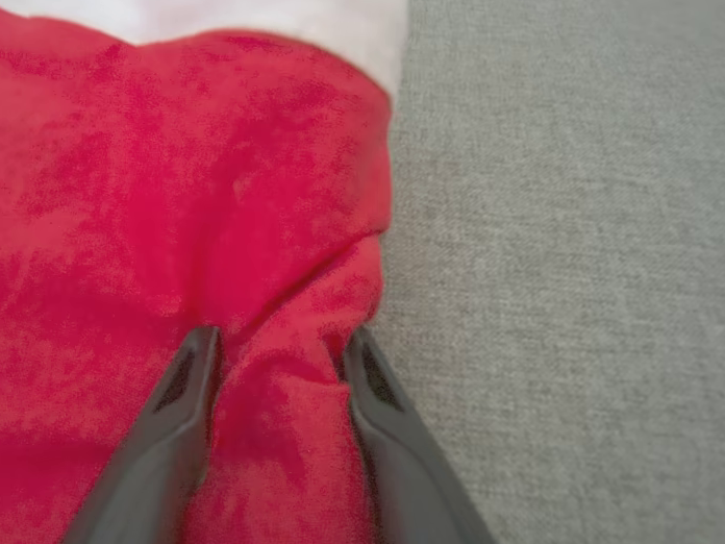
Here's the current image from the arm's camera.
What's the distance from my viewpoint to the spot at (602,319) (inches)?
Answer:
The spot at (602,319) sits about 4.4 in away.
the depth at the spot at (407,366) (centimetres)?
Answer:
It's about 10.2 cm away.
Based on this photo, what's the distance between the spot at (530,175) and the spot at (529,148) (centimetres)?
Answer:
Around 1.1 cm, point to point.
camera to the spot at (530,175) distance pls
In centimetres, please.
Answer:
It's 13.7 cm away.
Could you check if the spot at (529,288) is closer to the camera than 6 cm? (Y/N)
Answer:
N
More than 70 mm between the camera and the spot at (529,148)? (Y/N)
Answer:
Y
